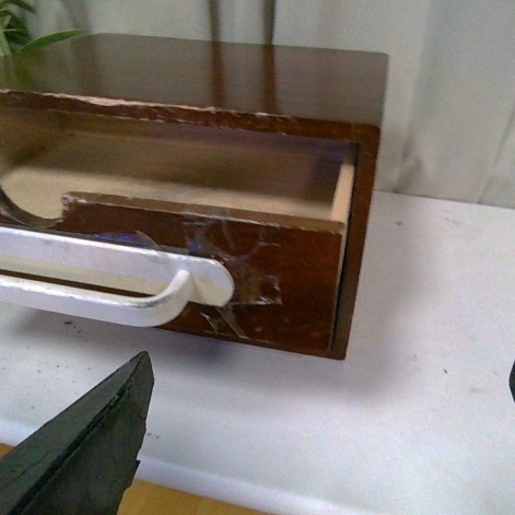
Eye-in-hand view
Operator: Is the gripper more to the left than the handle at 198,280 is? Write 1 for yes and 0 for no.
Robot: 0
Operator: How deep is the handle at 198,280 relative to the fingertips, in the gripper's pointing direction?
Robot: 112 millimetres ahead.
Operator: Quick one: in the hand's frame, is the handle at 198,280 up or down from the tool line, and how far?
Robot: Shift 48 millimetres down.
